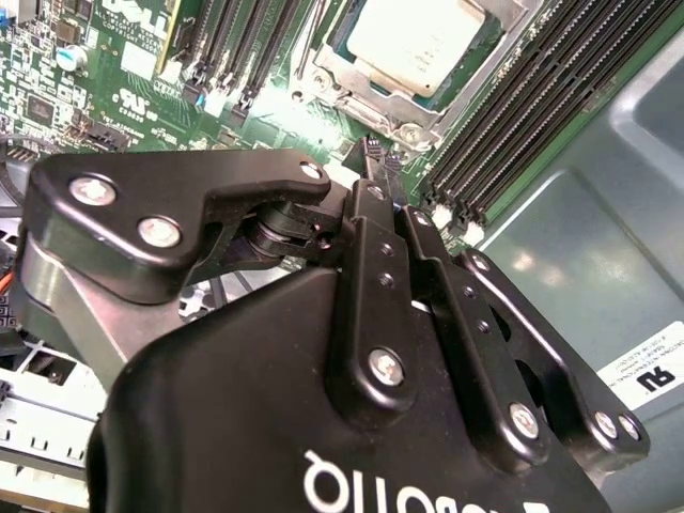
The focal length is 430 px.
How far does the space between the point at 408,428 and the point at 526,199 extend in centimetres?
17.1

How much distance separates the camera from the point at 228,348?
0.214 ft

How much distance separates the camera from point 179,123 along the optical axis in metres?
0.197

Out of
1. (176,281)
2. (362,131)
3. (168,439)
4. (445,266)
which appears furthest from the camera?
(362,131)

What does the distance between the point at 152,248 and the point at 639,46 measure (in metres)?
0.199

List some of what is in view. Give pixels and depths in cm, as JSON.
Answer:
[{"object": "cpu cover", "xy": [449, 102], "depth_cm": 18.4}]

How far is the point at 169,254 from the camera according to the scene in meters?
0.071

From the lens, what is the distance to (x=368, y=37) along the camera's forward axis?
164 millimetres

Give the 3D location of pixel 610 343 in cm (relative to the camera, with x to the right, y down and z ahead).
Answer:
(9.0, 2.9, 13.9)

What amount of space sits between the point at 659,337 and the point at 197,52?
19.3 centimetres

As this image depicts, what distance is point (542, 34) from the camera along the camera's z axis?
167mm

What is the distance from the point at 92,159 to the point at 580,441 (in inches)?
4.46

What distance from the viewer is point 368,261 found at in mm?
93

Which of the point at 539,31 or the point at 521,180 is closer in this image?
the point at 539,31

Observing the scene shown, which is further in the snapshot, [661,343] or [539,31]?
[539,31]

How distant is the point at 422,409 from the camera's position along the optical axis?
0.075 m

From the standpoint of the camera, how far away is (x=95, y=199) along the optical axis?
0.233ft

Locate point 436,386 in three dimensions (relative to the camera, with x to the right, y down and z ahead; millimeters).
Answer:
(19, 25, 81)
